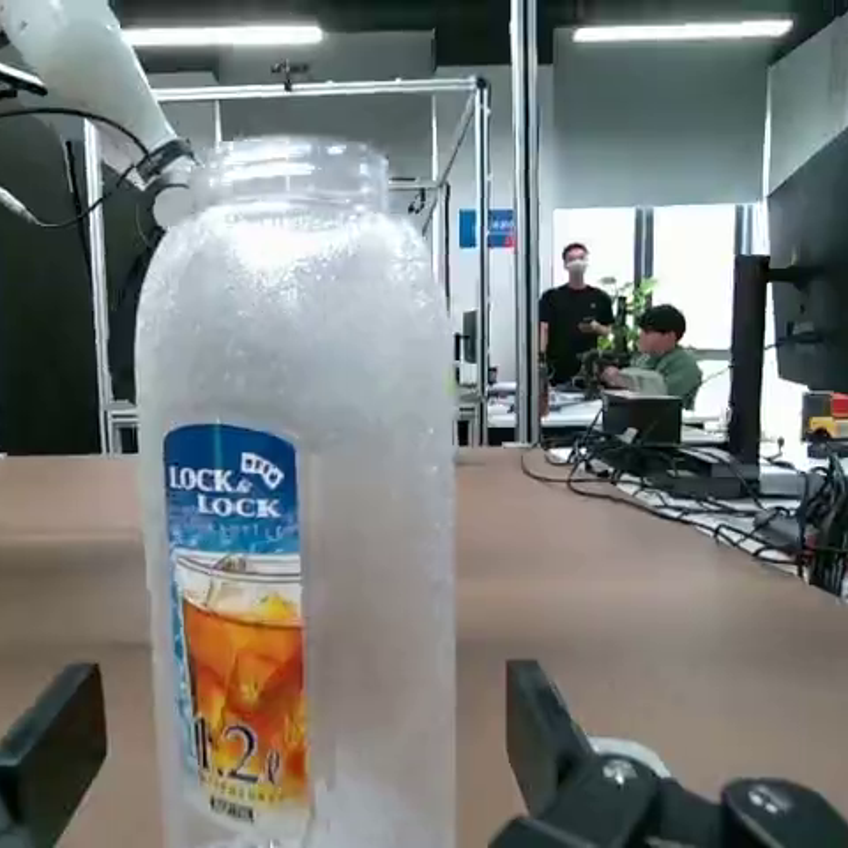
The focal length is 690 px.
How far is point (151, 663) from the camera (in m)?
0.425
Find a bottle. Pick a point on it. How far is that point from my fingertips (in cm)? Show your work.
Where the fingertips would meet: at (311, 666), depth ≈ 15.6 cm
Bottle: at (297, 401), depth ≈ 16.1 cm
Ahead = object depth − fingertip depth = 16.1 − 15.6 = 0.5 cm
Right of the fingertips ≈ -0.3 cm
Down from the fingertips ≈ -6.0 cm
Total distance = √(ahead² + right² + down²) = √(0.5² + (-0.3)² + (-6.0)²) = 6.0 cm
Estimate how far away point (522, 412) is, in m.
1.403
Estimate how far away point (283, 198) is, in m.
0.166
